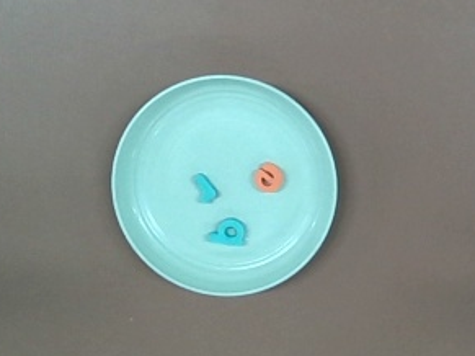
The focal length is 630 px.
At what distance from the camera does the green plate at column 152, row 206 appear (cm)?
roughly 57.9 centimetres
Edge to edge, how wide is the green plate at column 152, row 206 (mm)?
roughly 201 millimetres
